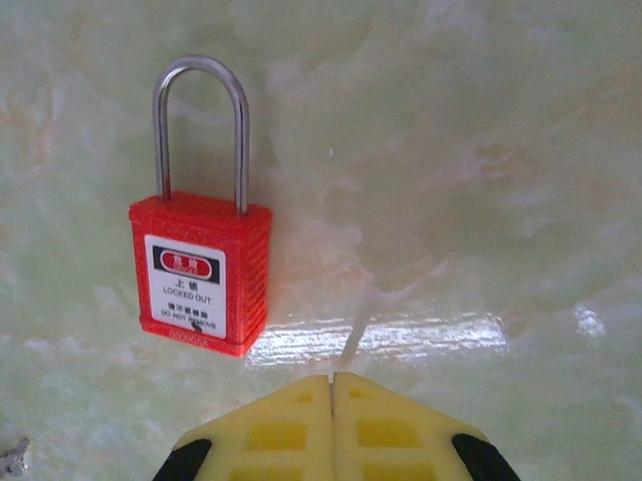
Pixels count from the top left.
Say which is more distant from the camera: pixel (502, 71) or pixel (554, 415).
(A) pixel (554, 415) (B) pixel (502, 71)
(A) pixel (554, 415)
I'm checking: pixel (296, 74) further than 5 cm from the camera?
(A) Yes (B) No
(A) Yes
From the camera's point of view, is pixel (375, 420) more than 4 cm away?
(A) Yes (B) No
(A) Yes
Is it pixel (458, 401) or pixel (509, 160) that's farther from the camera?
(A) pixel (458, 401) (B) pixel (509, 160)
(A) pixel (458, 401)
